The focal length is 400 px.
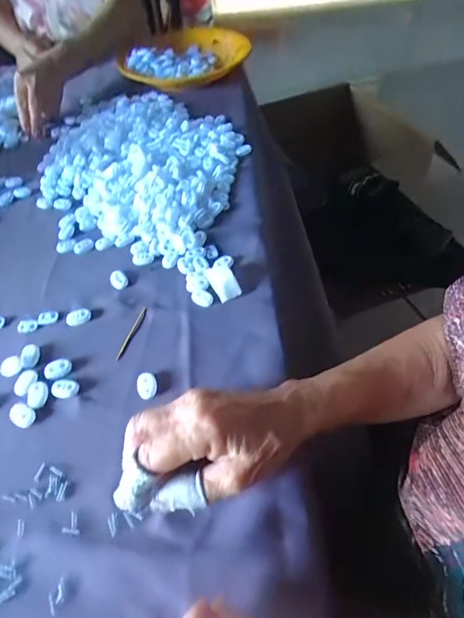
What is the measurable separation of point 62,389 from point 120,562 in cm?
14.3

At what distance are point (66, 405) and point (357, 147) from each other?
3.880 feet

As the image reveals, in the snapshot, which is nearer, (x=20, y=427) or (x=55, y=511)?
(x=55, y=511)

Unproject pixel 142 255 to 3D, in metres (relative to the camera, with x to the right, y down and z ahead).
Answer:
(-0.097, -0.059, 0.432)

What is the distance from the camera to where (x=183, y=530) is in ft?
0.850

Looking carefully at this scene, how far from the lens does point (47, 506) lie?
0.277 meters

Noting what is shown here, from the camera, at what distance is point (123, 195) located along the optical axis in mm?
487

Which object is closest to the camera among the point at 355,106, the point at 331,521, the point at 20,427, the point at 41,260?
the point at 20,427

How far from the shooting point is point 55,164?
0.544 meters

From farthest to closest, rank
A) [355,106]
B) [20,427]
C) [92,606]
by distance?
[355,106] → [20,427] → [92,606]

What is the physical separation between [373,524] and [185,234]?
34.0 cm

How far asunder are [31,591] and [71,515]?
4.5 centimetres

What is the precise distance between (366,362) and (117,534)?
0.707 feet

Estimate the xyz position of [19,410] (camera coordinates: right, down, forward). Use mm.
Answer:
(-172, 82, 321)

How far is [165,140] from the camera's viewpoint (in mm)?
561

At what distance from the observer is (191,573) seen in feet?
0.785

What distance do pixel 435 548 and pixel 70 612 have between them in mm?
222

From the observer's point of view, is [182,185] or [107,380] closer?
[107,380]

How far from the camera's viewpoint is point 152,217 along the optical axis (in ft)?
1.498

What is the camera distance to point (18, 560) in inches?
10.11

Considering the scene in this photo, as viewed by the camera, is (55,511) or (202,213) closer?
(55,511)

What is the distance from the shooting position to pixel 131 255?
17.12 inches

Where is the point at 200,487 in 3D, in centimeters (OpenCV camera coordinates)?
(-2.0, 11.1, 24.6)
